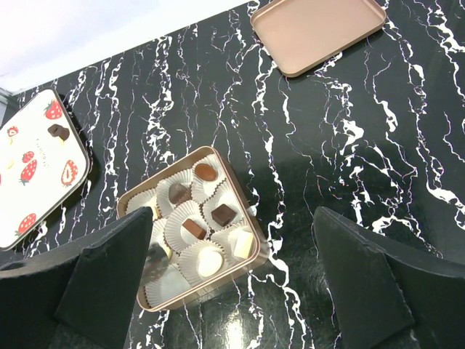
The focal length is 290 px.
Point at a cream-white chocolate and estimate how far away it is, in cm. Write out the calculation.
Location: (244, 243)
Endpoints: (240, 257), (247, 232)
Size in the image = √((247 − 240)² + (257 − 232)²) = 26 px
Actual size ≈ 3.6 cm
Depth = focal length × actual size / size in the image = 290 × 3.6 / 26 = 40.2 cm
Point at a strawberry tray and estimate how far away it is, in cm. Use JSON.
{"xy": [44, 158], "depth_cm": 63.7}
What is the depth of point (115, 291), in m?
0.104
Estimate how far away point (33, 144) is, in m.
0.669
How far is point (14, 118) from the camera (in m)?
0.722
